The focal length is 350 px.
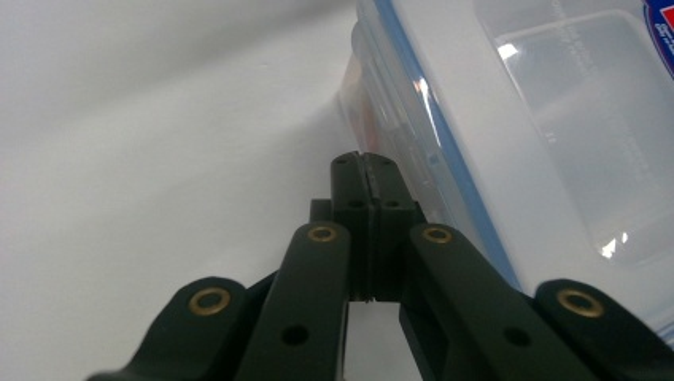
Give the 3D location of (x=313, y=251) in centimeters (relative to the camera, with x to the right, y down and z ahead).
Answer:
(-0.5, 1.3, 7.3)

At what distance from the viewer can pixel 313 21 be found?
17.0 centimetres

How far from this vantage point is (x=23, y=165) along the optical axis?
13.0 centimetres

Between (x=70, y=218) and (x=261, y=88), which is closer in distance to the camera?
(x=70, y=218)

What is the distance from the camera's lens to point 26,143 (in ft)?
0.433

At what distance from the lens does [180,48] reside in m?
0.152

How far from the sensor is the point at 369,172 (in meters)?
0.108

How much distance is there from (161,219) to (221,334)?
96 millimetres

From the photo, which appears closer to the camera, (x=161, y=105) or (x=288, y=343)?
(x=288, y=343)

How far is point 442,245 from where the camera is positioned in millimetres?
76

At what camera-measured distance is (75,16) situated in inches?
5.76

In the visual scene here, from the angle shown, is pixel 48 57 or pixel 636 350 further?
pixel 48 57

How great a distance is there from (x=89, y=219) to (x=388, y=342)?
127 millimetres

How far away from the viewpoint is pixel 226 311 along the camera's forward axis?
0.058 m

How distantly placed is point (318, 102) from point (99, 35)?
3.86 inches

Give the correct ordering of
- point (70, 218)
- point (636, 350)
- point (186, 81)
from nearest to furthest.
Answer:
point (636, 350) → point (70, 218) → point (186, 81)

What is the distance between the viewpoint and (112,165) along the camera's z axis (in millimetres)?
136

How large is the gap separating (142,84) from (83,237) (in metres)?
0.066

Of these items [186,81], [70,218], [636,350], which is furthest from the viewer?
[186,81]

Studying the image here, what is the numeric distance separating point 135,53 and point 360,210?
129 millimetres

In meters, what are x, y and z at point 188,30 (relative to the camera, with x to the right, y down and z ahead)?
(-0.067, -0.072, 0.155)

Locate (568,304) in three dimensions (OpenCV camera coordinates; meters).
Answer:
(0.041, 0.020, 0.061)

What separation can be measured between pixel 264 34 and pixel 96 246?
0.381 feet
